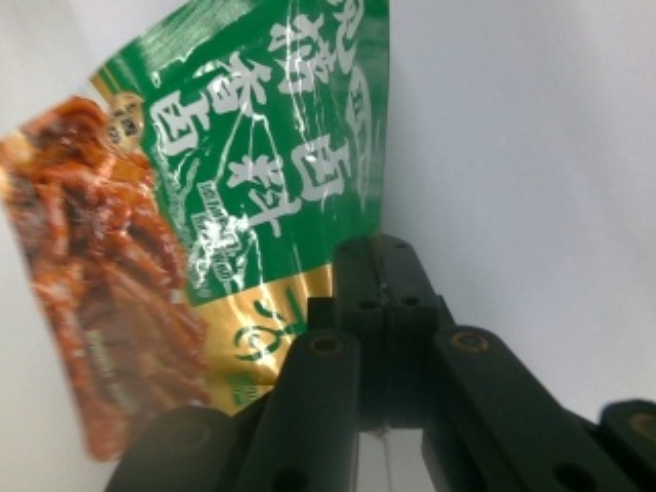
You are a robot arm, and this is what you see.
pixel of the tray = Not found.
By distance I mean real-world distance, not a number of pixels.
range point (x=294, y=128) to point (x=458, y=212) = 7 cm.
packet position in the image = (x=234, y=206)
